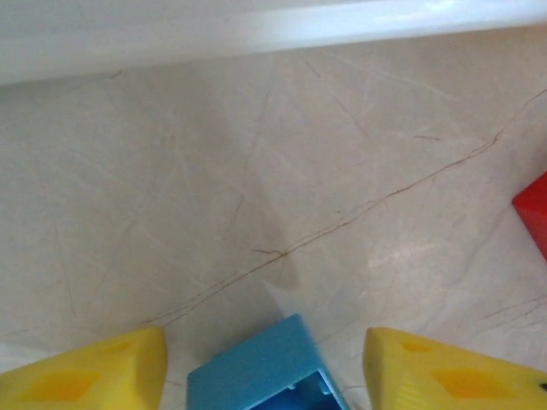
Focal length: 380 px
Check whether the distance from the camera to point (102, 84) exceeds 20 centimetres. Reply YES or NO.
Answer: NO
Looking at this photo, what's the depth of point (451, 97)?
Answer: roughly 9.0 centimetres
Need depth of point (515, 140) from the camera.
Answer: roughly 9.6 centimetres
